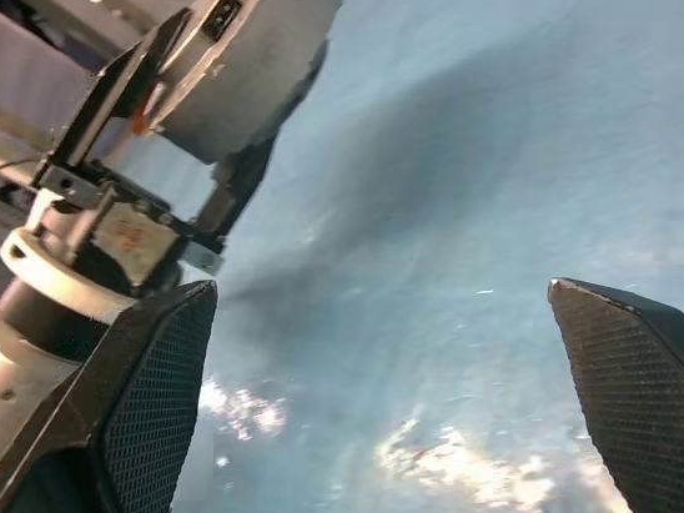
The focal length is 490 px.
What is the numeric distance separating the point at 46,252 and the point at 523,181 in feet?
0.590

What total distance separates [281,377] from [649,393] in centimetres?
17.9

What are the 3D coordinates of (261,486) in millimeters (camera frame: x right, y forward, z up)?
(-34, 208, -96)

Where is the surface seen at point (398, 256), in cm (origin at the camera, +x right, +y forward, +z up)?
(2.5, 21.8, 0.0)

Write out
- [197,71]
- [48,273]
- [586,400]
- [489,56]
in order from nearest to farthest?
[586,400], [197,71], [48,273], [489,56]

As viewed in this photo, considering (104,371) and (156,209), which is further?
(156,209)

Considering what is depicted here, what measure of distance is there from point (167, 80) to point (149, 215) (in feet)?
0.164

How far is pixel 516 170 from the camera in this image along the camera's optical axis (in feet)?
0.636

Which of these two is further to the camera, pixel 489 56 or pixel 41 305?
pixel 489 56

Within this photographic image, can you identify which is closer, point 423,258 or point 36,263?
point 36,263

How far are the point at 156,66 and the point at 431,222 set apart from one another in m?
0.123

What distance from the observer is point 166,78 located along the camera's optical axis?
0.159m

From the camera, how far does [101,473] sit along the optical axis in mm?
60

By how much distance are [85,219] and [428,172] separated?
0.482 feet

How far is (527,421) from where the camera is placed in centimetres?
14.4

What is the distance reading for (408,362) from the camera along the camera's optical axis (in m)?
0.185

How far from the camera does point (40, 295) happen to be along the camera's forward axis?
0.604 ft

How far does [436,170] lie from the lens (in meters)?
0.228

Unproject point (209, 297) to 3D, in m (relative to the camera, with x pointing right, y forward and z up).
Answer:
(-0.026, 0.098, -0.008)

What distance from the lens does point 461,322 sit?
177mm

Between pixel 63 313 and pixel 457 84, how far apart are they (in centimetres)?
20.9

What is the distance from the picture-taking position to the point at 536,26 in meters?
0.227

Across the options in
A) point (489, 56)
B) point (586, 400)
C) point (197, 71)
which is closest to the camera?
point (586, 400)
